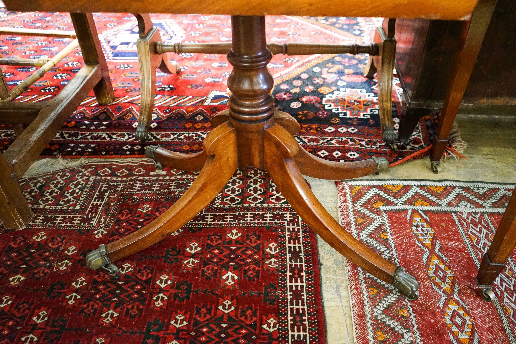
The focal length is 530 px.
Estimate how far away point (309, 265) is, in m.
1.300
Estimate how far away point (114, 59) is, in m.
2.365
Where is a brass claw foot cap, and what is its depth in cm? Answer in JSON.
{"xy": [101, 260], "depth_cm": 127.4}
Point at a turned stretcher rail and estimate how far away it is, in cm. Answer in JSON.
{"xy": [272, 46], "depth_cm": 180.3}
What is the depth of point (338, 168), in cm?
150.9
